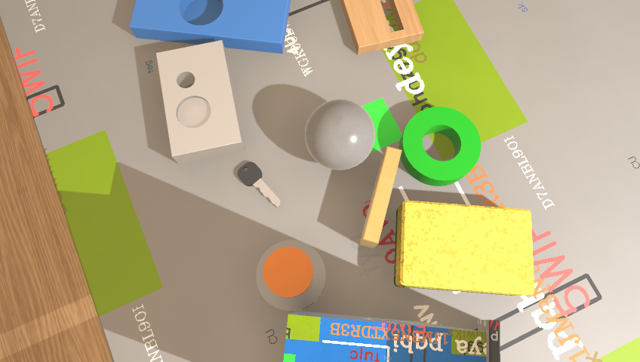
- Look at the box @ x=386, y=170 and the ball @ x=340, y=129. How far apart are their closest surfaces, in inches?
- around 0.4 inches
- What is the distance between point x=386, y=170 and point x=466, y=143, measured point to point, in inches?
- around 3.0 inches
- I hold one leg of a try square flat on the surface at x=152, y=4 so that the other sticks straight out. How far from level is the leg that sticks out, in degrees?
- around 90 deg
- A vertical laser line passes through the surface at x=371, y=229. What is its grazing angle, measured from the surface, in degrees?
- around 90 deg
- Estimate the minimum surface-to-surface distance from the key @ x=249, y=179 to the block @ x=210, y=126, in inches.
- around 0.5 inches
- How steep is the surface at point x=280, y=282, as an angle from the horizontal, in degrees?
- around 0 deg
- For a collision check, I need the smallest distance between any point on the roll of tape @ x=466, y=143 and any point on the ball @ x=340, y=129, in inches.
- around 1.0 inches
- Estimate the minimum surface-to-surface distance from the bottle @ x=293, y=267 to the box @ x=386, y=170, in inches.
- around 1.4 inches
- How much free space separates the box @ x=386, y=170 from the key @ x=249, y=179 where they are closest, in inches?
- around 2.8 inches
